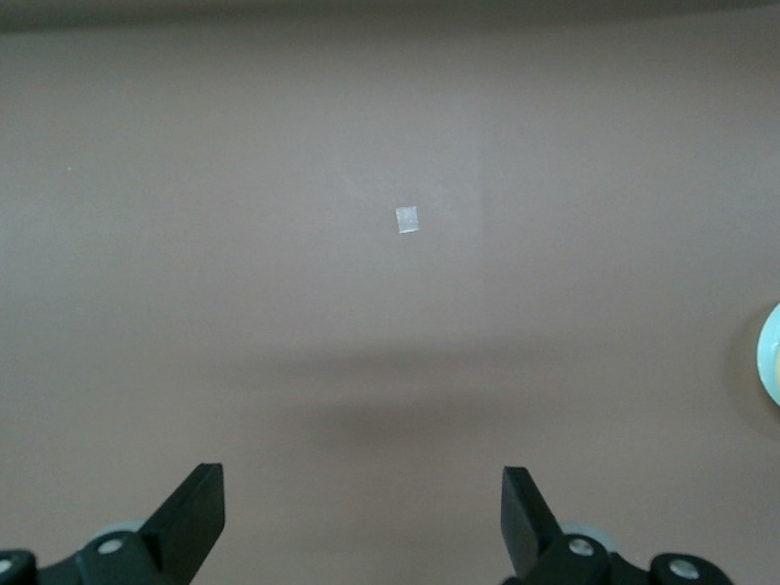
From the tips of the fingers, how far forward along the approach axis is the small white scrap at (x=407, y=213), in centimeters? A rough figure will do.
around 43 centimeters

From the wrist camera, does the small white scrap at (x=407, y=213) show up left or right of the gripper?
right

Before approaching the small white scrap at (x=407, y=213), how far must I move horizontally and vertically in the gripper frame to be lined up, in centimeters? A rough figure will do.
right: 3 centimeters; up: 13 centimeters

